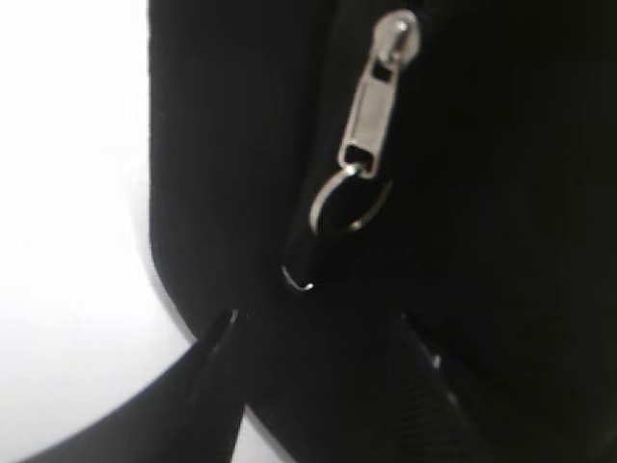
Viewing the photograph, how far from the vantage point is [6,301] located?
21.2 centimetres

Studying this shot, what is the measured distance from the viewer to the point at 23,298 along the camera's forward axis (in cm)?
21.3

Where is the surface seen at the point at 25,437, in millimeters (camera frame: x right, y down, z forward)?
(-115, 88, 191)

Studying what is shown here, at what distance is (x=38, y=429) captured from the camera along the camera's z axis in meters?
0.192

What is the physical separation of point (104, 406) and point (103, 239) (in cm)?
7.8

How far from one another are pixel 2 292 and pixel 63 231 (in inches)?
1.48

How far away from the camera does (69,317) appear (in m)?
0.210

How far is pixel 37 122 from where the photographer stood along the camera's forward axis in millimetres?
277

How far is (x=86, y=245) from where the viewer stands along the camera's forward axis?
23.0 centimetres

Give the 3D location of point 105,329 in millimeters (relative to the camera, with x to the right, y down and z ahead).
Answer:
(-90, 49, 208)

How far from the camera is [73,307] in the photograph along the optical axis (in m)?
0.212

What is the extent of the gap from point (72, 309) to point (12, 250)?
0.150 ft

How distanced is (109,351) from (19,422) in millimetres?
42

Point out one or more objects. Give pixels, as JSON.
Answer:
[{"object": "zipper", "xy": [371, 117]}]

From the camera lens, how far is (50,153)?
0.263m
